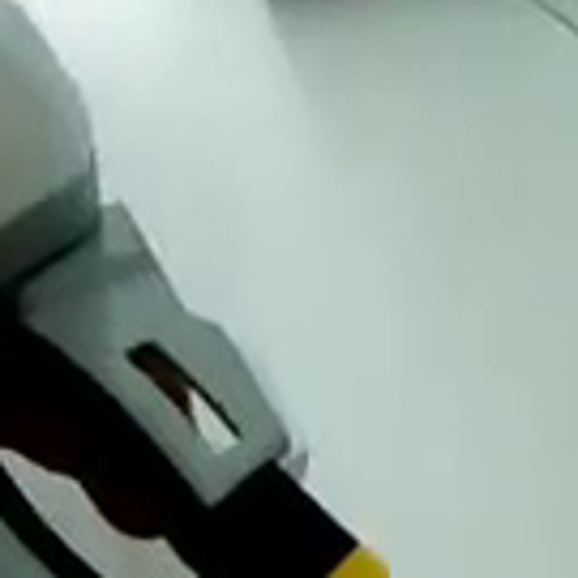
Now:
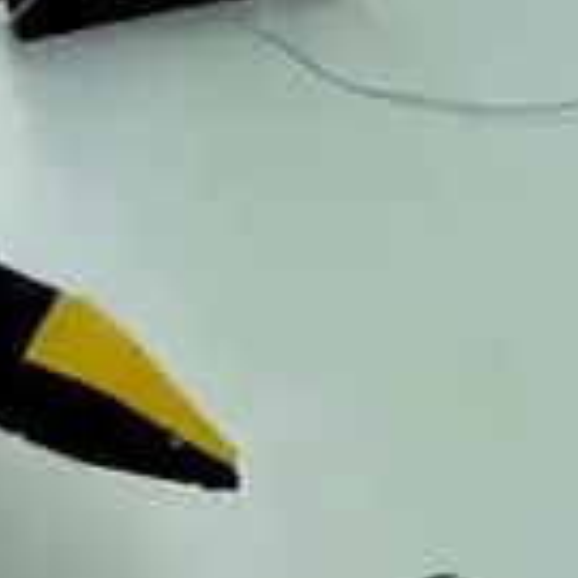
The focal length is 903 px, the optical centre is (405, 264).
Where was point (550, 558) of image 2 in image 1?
out of view
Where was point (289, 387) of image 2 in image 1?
out of view
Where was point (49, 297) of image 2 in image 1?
moved
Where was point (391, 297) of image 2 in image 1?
out of view
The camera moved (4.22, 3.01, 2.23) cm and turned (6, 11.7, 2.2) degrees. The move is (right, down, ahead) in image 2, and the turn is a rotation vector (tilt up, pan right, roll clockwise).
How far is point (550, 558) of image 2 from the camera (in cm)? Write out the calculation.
Match in image 1: out of view, so can't triangulate
Depth ≈ 22.4 cm
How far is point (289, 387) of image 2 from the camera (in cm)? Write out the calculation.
Match in image 1: out of view, so can't triangulate
Depth ≈ 27.8 cm
